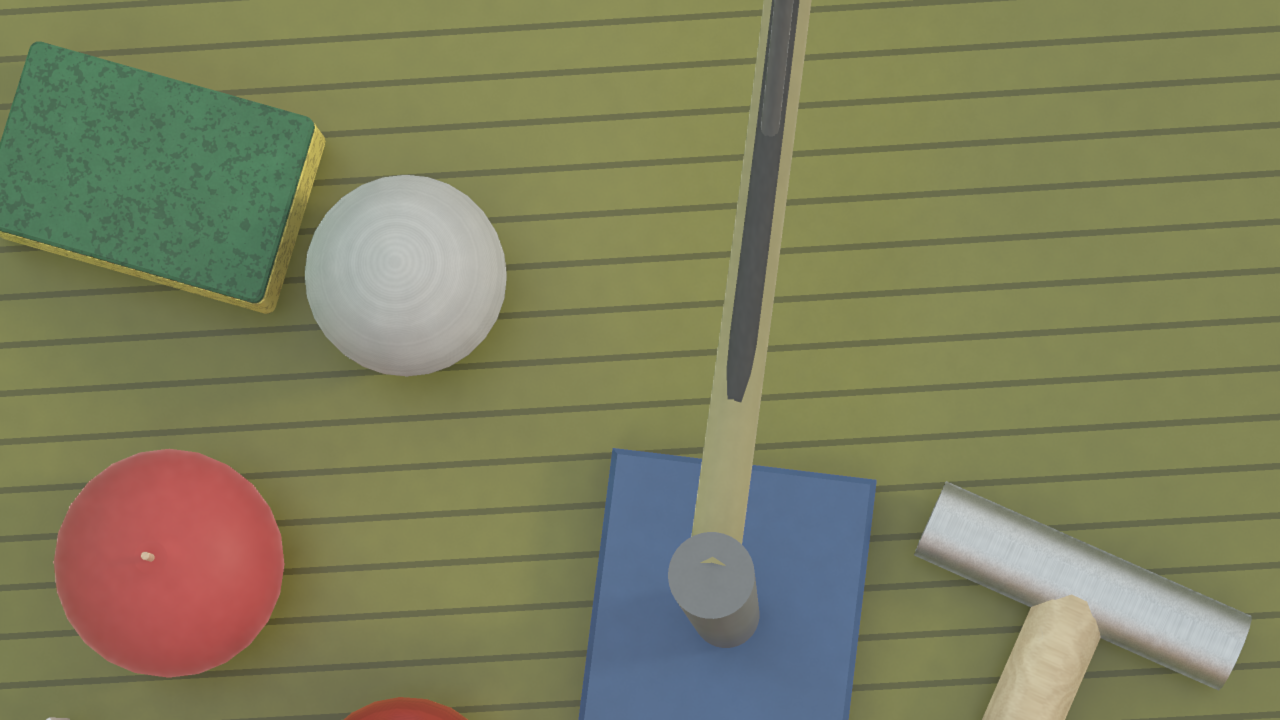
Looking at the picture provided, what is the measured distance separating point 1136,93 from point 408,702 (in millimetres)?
322

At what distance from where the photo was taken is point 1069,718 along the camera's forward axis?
1.171 metres

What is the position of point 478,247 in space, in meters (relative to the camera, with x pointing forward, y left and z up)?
(1.143, 0.053, 0.037)

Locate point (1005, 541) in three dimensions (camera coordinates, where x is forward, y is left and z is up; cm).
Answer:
(115.2, -12.0, -6.0)

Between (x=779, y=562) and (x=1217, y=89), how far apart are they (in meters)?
0.221

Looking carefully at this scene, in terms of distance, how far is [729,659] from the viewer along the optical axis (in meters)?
1.163

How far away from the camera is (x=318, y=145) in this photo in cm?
118.9

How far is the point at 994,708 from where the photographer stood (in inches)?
45.40

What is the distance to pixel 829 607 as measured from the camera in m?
1.164

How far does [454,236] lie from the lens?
1137 mm

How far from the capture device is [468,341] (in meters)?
1.150

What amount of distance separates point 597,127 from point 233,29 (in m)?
0.131

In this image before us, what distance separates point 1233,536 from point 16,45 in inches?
17.69

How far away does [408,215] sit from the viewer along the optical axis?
1135 mm
